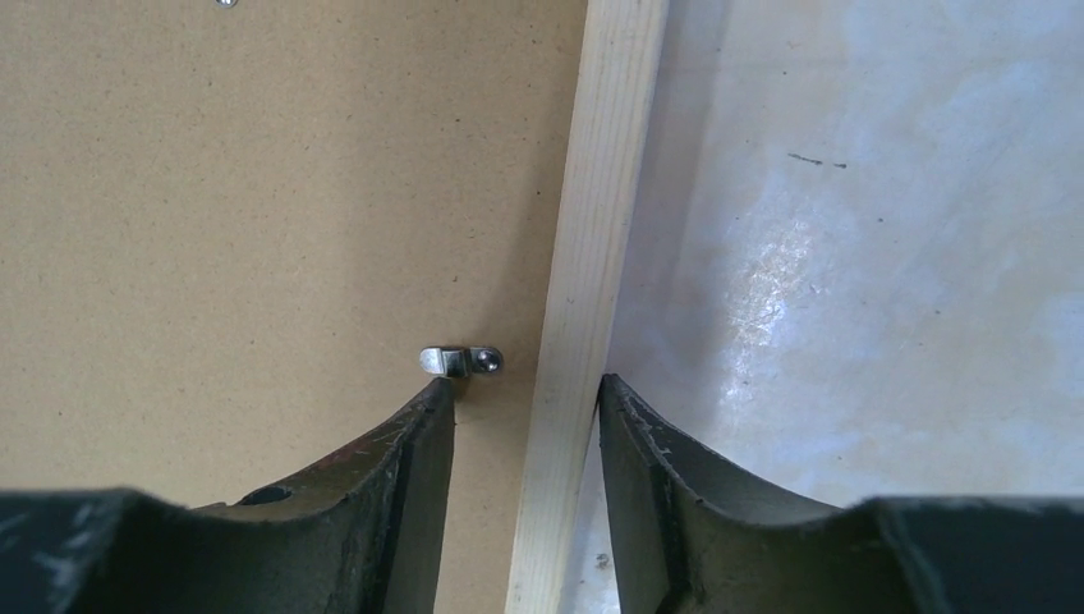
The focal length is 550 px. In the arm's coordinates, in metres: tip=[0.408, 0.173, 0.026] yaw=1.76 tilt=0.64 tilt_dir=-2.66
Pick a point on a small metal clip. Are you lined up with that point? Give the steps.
Small metal clip: pixel (460, 361)
Going straight down, the gripper lands at: (527, 387)
Error right in the image ≈ -0.019 m
Error up in the image ≈ 0.006 m
Image right, in the arm's axes = (cos(yaw), sin(yaw)) = (cos(1.76), sin(1.76)) = (-0.188, 0.982)
Image up, in the arm's axes = (-sin(yaw), cos(yaw)) = (-0.982, -0.188)
Move = error right * image right + error up * image up = -0.019 * (-0.188, 0.982) + 0.006 * (-0.982, -0.188) = (-0.002, -0.020) m
Goal = tip + move = (0.408, 0.173) + (-0.002, -0.020) = (0.406, 0.153) m
Length of the move = sqrt((-0.002)^2 + (-0.020)^2) = 0.02010 m
Lined up (within 0.02 m)? 0.02010 >= 0.02, so no
